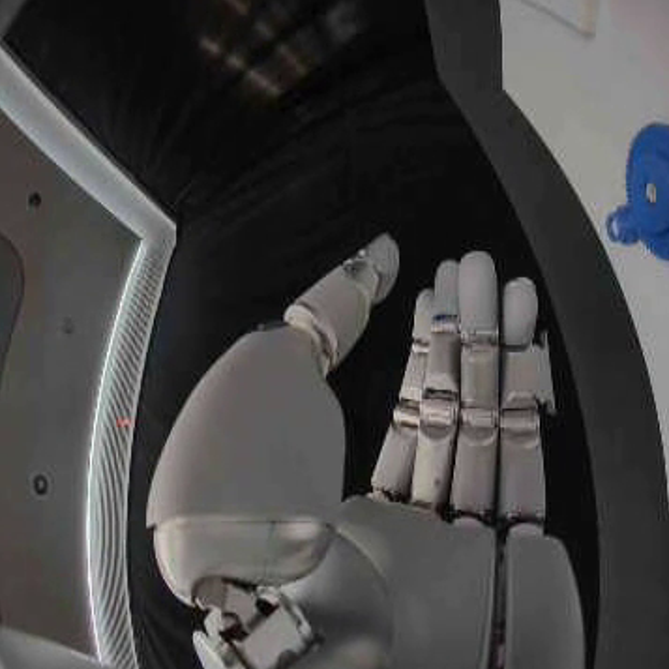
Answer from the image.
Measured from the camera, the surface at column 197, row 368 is 108.6 cm away.
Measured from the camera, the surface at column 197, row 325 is 118.2 cm away.
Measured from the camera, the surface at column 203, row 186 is 144.2 cm away.
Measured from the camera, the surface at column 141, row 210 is 131.6 cm away.
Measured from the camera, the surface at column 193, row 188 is 143.8 cm away.
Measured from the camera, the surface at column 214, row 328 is 109.7 cm away.
